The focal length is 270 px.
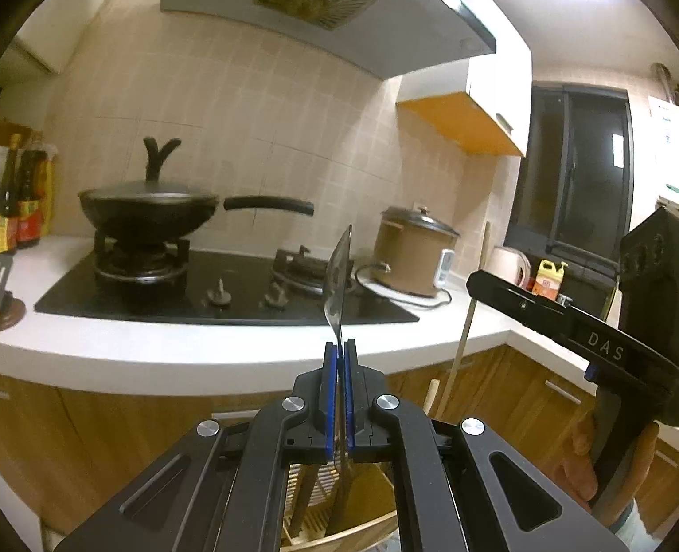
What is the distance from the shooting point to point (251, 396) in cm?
31.0

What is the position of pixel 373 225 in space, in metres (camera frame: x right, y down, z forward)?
(0.134, -0.199, 1.063)

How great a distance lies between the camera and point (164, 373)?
0.780 ft

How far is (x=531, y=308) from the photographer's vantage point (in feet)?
0.37

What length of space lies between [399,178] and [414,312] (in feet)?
2.11

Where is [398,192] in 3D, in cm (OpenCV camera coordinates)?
(24.1, -34.5, 107.2)

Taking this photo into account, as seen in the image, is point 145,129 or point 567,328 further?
point 145,129

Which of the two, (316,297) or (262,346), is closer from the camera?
(262,346)

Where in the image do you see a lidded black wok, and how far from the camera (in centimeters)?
(149, 208), 33.4 centimeters

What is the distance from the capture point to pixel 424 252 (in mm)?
759

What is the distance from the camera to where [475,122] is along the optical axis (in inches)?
33.23

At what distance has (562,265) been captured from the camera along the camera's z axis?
1.02 metres

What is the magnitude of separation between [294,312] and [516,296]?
0.37 meters

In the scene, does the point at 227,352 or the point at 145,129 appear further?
the point at 145,129

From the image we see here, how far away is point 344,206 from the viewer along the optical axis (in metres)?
0.97

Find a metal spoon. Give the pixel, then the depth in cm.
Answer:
(337,279), 12.3 cm

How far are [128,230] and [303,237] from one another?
0.62m

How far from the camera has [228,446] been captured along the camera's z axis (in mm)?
60

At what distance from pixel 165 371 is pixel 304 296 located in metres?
0.33
